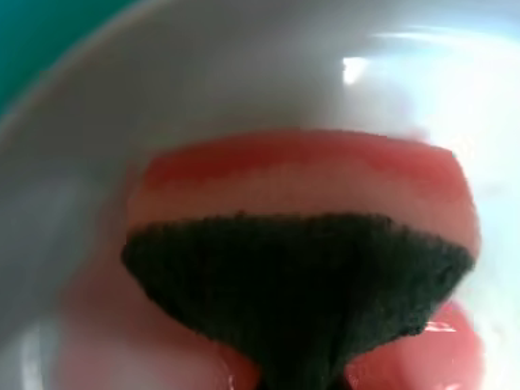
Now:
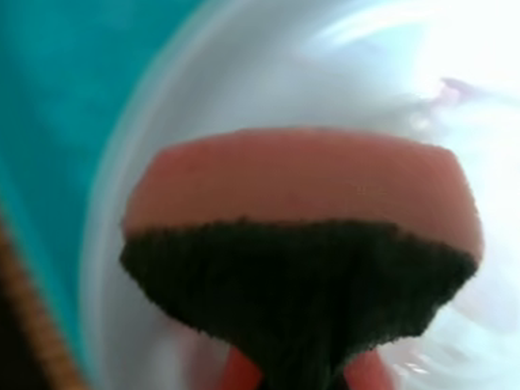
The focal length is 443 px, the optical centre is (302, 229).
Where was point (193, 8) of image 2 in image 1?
[22, 83]
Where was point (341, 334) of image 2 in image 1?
on the gripper
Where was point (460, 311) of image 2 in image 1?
out of view
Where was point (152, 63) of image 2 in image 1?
out of view
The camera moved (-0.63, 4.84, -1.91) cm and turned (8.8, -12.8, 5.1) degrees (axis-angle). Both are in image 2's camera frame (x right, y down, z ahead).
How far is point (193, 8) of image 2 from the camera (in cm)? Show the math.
Match in image 1: (22, 83)
Lens distortion: small
Without the rotation = (22, 83) rotated by (-8.8, 12.8, -5.1) degrees = (144, 184)
Parallax in y = 184 − 8 = 176 px
Pixels from centre = 184 − 229 = -45 px
Depth = (focal length × move down − pixels from centre × move ahead) / parallax = (443 × 4.84 − (-45) × (-1.91)) / 176 = (2144.12 − 85.95) / 176 = 2058.17 / 176 = 11.7 cm
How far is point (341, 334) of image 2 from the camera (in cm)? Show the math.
Match in image 1: it moves with the camera, so can't triangulate
Estimated depth ≈ 6.8 cm
